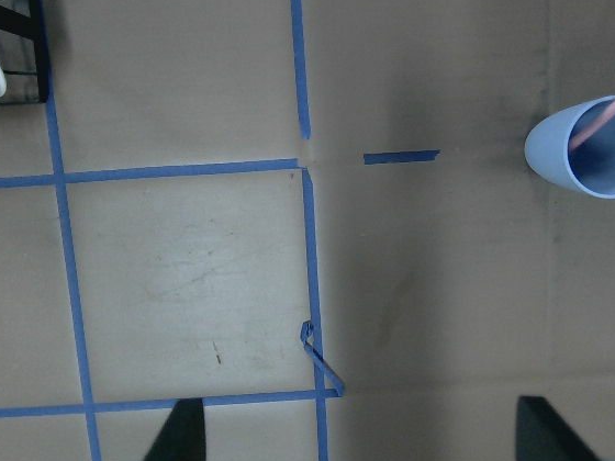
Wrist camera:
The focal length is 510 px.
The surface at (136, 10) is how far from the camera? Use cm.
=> About 47.2 cm.
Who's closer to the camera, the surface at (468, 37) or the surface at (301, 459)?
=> The surface at (468, 37).
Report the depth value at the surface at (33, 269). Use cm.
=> About 51.5 cm.
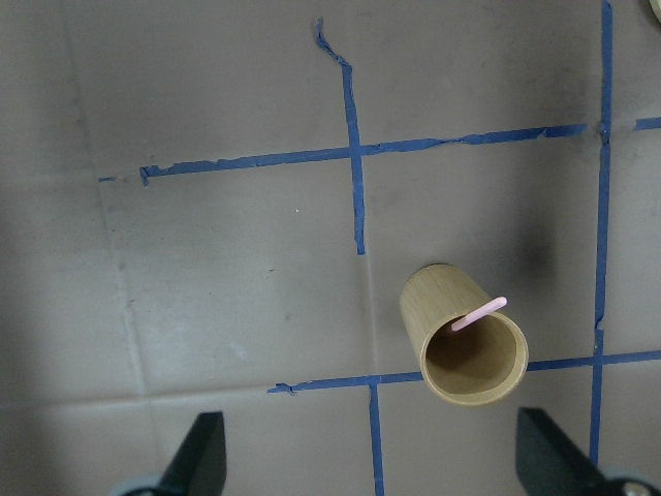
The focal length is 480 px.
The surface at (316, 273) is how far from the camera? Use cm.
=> About 48.0 cm.
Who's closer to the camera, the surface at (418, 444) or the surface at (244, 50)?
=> The surface at (244, 50).
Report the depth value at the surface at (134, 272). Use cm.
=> About 48.1 cm.
